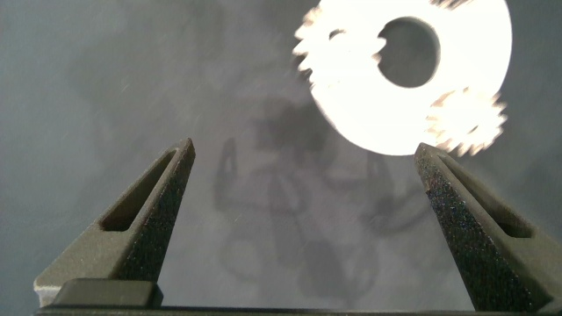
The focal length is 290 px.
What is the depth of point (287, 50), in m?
0.203
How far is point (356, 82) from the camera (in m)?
0.203
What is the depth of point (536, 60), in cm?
20.3
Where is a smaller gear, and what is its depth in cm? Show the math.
Position in the image: (467, 118)
Edges: (459, 155), (472, 90)
Span in the image = √((472 - 459)² + (155 - 90)²) = 66 px
Physical span ≈ 4.2 cm
Depth = focal length · physical span / span in the image = 290 · 4.2 / 66 = 18.5 cm
